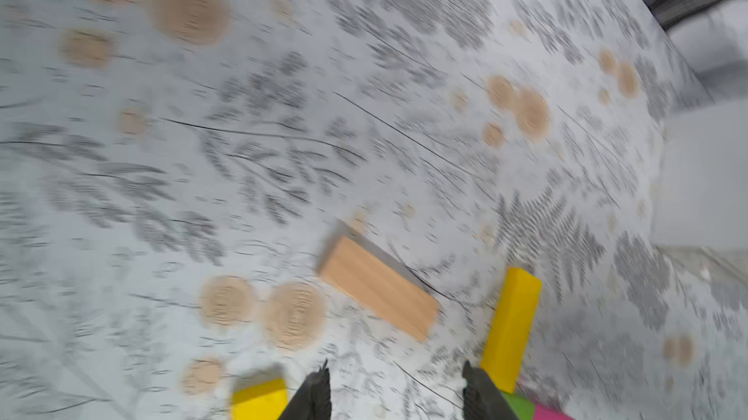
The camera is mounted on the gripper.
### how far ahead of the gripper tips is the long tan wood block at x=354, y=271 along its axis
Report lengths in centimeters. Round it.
11 centimeters in the pointing direction.

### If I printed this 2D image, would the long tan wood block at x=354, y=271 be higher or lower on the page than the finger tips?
In the 2D image, the long tan wood block at x=354, y=271 appears higher than the finger tips.

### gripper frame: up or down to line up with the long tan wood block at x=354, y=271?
It's down.

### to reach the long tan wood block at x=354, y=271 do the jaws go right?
No.

